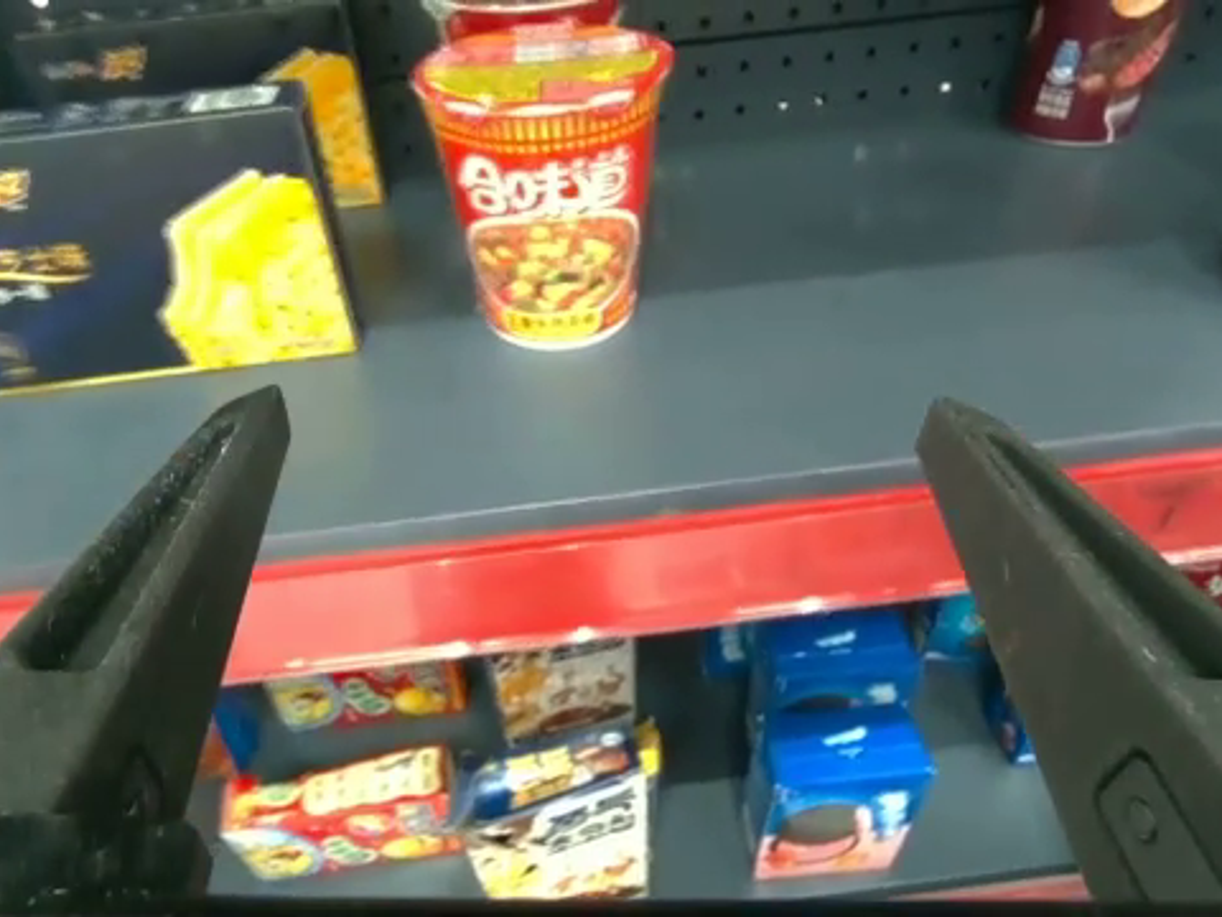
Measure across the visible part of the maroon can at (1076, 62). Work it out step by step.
Real size ≈ 6.2 cm
Edges: (1027, 51), (1149, 79)
Apparent size = sqrt((1149 - 1027)^2 + (79 - 51)^2) = 125 px
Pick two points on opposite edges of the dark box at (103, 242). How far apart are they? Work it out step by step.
Real size ≈ 10.5 cm
Edges: (87, 107), (120, 377)
Apparent size = sqrt((120 - 87)^2 + (377 - 107)^2) = 272 px
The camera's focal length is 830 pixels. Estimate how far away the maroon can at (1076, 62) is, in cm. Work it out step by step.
Depth = focal length * real size / apparent size = 830 * 6.2 / 125 = 41.2 cm
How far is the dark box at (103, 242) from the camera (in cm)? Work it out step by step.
Depth = focal length * real size / apparent size = 830 * 10.5 / 272 = 32.0 cm
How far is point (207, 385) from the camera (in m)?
0.344
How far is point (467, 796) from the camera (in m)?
0.466
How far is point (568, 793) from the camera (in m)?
0.460
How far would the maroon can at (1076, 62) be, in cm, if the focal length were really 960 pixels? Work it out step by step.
Depth = focal length * real size / apparent size = 960 * 6.2 / 125 = 47.6 cm
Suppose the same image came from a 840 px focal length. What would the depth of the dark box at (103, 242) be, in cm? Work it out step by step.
Depth = focal length * real size / apparent size = 840 * 10.5 / 272 = 32.4 cm
